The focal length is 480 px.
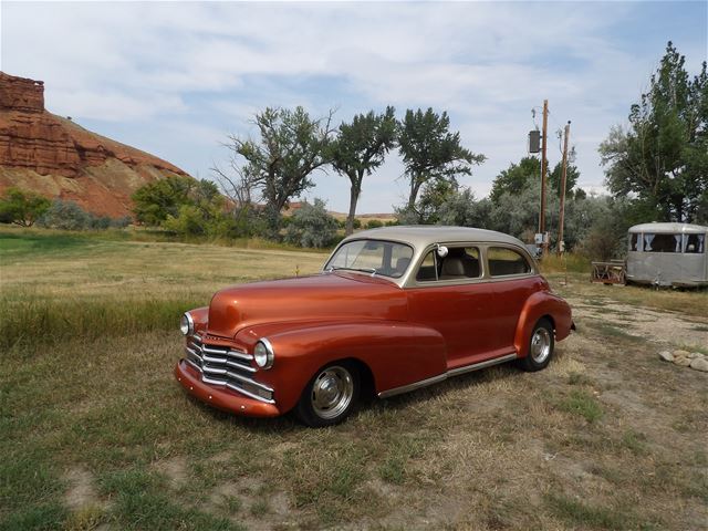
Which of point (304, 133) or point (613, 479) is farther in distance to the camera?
point (304, 133)

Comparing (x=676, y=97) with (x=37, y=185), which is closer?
(x=676, y=97)

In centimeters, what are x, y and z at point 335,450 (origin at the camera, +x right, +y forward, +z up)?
(-13, 348, -134)

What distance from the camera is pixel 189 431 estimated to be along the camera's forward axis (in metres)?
3.73

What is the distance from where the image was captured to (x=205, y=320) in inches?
174

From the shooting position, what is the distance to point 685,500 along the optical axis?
3010 mm

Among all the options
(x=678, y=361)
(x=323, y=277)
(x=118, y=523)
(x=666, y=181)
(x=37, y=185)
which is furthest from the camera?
(x=37, y=185)

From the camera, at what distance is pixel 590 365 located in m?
6.08

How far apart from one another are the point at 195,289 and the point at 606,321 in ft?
27.3

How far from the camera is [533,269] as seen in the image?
585 centimetres

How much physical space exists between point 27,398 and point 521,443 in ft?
14.1

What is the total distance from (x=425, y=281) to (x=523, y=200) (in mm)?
29790

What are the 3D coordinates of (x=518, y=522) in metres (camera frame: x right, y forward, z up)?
(0.93, 2.72, -1.46)

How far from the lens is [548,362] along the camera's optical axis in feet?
19.4

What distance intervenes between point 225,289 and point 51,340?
315 cm

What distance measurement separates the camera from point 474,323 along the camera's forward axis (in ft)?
16.1

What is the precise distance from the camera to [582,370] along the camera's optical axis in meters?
5.84

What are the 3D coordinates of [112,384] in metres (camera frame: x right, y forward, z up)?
(-2.39, 4.75, -1.17)

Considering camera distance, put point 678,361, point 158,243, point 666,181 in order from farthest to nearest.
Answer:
point 158,243 → point 666,181 → point 678,361

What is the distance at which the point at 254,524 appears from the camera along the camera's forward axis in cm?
266

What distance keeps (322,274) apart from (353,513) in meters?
2.57

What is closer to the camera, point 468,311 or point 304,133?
point 468,311

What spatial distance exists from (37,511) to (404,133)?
49.6 m
